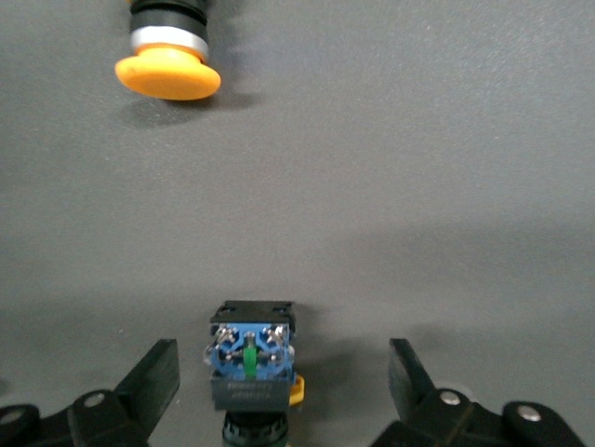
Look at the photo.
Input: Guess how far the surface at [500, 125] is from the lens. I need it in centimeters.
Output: The surface at [500, 125] sits about 15.8 centimeters away.
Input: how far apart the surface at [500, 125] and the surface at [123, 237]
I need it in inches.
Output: ~7.1 inches
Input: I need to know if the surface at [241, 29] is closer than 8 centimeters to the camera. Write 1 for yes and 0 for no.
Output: 0
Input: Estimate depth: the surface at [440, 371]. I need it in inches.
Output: 6.8 inches or so.
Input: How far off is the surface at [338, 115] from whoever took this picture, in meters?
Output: Roughly 0.159 meters.
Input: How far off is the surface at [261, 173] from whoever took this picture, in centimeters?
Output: It's roughly 16.3 centimeters from the lens.
